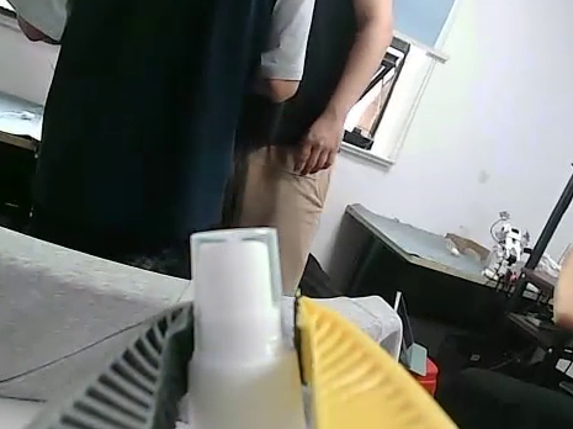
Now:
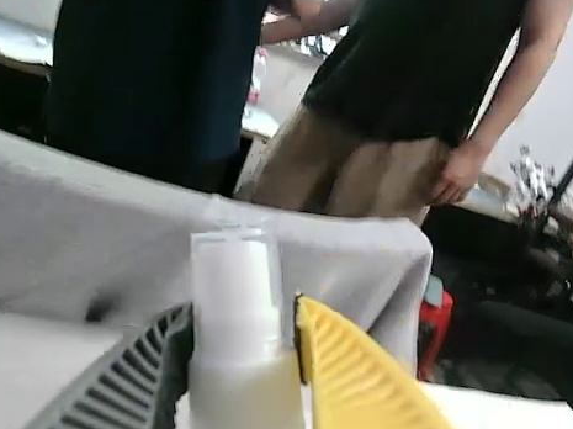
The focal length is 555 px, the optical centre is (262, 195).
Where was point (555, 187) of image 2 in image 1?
[531, 251]
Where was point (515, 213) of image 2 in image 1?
[493, 277]
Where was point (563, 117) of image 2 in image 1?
[536, 183]
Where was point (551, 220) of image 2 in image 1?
[530, 283]
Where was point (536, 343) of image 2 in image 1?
[521, 411]
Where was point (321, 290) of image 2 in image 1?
hidden
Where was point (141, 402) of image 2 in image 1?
on the gripper
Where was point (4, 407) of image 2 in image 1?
out of view
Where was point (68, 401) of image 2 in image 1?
on the gripper
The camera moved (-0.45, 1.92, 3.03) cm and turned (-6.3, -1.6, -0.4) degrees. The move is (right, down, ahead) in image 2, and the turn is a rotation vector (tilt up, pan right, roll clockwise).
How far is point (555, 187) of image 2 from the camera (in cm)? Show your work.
In image 1: (531, 251)
Lens distortion: small
Corrected for the turn = (531, 251) rotated by (6.3, 1.6, 0.4) degrees = (549, 192)
Disparity in x = 549 − 555 = -6 px, too small to triangulate
Depth by eye ≈ 209.3 cm
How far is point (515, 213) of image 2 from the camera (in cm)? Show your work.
In image 1: (493, 277)
Lens distortion: small
Corrected for the turn = (493, 277) rotated by (6.3, 1.6, 0.4) degrees = (509, 218)
Disparity in x = 509 − 515 = -6 px, too small to triangulate
Depth by eye ≈ 195.5 cm
